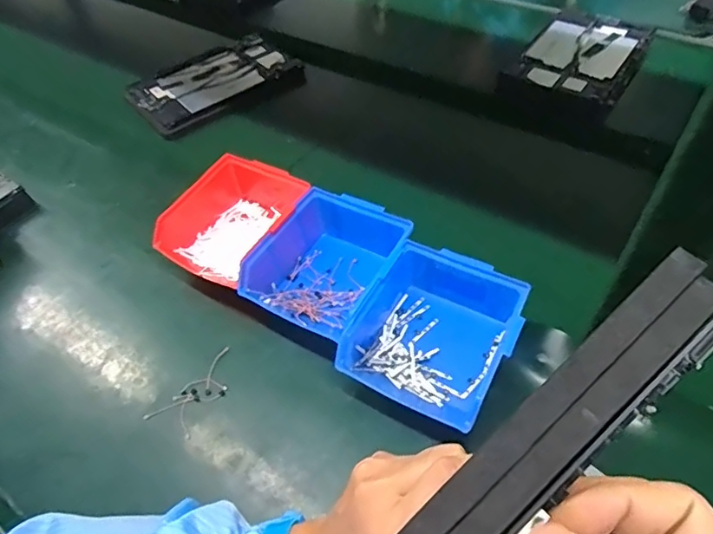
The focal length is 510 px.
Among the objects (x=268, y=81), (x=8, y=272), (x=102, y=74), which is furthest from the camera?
(x=102, y=74)

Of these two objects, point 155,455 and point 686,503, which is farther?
point 155,455

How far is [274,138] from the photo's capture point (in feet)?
2.37

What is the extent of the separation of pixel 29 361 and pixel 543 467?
1.703 feet

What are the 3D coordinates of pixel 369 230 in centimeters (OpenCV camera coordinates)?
(1.4, -4.1, 57.6)

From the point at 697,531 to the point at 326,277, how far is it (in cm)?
40.7

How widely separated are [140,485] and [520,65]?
0.71 m

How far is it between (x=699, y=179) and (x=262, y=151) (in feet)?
1.78

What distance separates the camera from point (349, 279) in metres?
0.53

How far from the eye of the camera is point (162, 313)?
529mm

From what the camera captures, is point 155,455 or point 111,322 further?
point 111,322

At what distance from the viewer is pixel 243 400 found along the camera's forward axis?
1.531 ft

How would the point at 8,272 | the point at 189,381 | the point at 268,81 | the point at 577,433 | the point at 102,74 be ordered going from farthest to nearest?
the point at 102,74 → the point at 268,81 → the point at 8,272 → the point at 189,381 → the point at 577,433

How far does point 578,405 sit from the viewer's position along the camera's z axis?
16.6cm

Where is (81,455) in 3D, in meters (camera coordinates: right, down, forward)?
(-0.237, 0.163, 0.444)

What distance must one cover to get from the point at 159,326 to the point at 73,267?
15.3cm

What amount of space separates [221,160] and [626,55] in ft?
1.97

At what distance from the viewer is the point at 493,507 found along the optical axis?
0.532ft

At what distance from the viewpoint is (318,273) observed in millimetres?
541

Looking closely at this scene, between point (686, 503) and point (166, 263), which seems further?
point (166, 263)

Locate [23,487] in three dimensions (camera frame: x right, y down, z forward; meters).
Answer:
(-0.281, 0.187, 0.435)

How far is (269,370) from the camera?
47.9cm

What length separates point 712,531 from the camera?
0.16m
